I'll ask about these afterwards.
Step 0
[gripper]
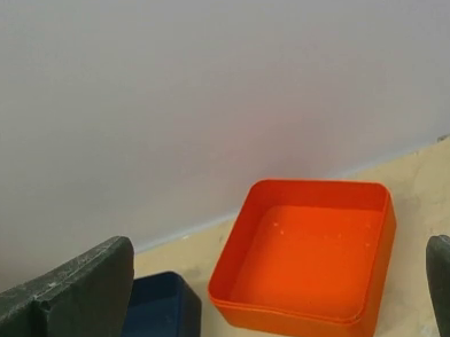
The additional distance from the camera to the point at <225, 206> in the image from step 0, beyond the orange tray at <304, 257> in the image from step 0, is 9 centimeters.
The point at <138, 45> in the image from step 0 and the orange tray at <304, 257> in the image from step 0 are 31 centimeters apart.
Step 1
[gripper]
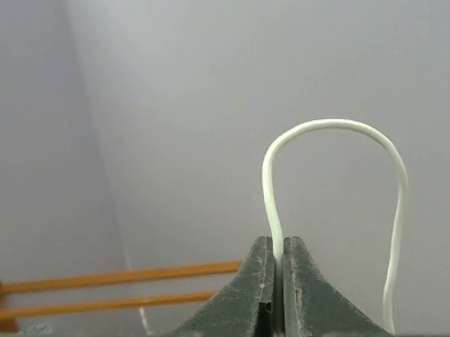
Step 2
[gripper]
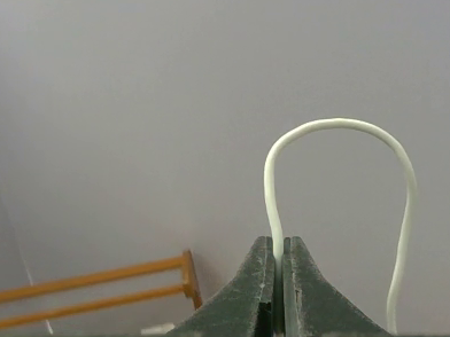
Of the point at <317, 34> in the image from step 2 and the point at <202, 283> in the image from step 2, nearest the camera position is the point at <317, 34> in the image from step 2.
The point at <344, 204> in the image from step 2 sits 68 centimeters from the camera.
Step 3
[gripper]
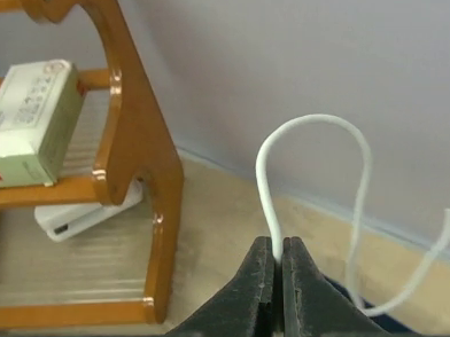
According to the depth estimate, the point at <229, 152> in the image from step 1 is 80 centimeters from the camera.
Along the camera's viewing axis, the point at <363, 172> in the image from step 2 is 65 centimeters out.
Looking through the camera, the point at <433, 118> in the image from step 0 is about 65 centimeters away.
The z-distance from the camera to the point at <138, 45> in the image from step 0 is 54 centimeters.
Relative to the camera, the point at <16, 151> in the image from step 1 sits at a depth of 88 centimeters.
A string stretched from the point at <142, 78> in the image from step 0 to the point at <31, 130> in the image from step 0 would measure 14 centimeters.
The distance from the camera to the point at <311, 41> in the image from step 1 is 66 centimeters.
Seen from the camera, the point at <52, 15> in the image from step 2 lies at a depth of 77 centimeters.
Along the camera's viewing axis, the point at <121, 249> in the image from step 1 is 107 centimeters out.
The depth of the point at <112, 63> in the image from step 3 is 41 centimeters.
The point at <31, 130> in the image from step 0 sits 59 centimeters from the camera.
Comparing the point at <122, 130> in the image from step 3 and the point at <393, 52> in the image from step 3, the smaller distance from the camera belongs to the point at <393, 52> in the image from step 3.
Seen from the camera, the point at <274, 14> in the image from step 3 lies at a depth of 35 centimeters.
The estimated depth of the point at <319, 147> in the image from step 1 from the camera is 70 centimeters.
